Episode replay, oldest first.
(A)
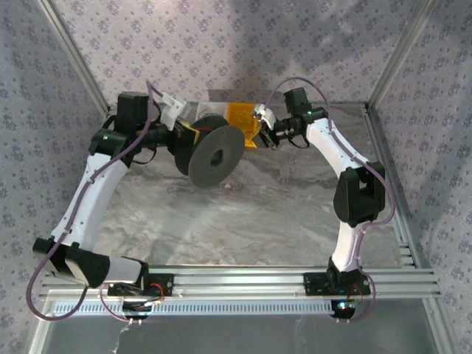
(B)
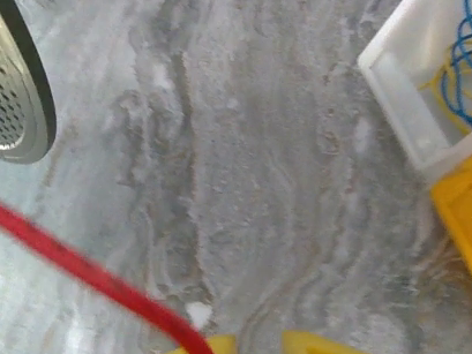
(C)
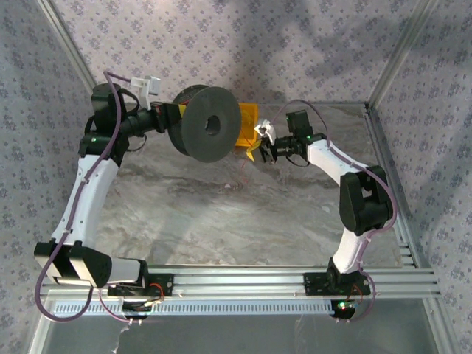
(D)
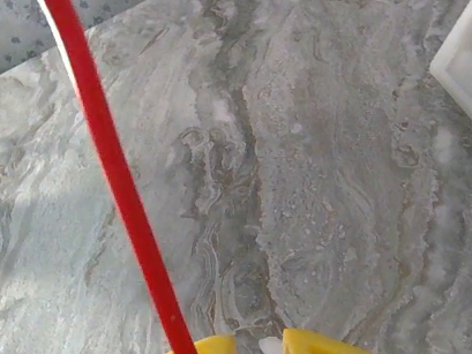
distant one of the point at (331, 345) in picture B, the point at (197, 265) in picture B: The point at (197, 265) in picture B
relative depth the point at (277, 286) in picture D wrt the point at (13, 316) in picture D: -2.8 in
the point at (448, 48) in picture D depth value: 11.8 in
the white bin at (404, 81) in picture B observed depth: 12.0 in
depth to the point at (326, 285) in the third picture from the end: 11.6 in
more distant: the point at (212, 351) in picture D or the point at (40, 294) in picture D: The point at (40, 294) in picture D
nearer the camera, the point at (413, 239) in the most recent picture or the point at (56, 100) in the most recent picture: The point at (413, 239) in the most recent picture
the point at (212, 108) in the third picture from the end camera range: 15.5 in
